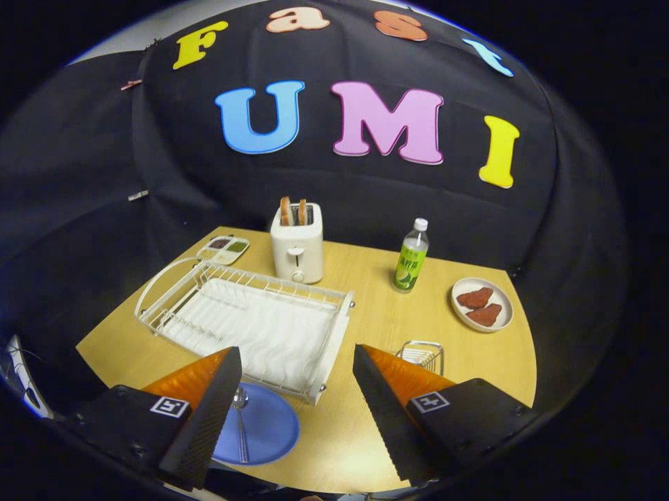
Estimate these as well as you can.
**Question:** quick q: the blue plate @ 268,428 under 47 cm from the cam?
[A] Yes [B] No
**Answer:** [A] Yes

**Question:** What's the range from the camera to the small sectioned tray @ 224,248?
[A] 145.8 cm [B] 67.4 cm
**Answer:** [B] 67.4 cm

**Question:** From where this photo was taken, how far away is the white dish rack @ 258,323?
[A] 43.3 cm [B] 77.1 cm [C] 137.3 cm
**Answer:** [A] 43.3 cm

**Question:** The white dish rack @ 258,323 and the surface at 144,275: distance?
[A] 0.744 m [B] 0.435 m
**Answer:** [A] 0.744 m

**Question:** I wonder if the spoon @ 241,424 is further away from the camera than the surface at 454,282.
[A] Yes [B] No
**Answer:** [B] No

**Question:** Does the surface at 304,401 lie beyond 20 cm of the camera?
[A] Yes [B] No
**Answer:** [A] Yes

